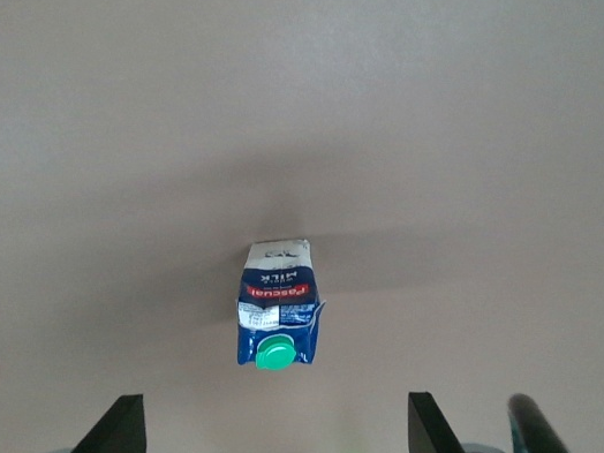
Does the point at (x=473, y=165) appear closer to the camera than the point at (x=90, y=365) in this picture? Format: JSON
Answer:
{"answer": true}
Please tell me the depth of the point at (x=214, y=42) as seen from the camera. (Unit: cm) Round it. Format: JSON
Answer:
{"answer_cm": 50}
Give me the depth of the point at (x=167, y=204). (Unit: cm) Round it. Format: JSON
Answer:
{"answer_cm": 55}
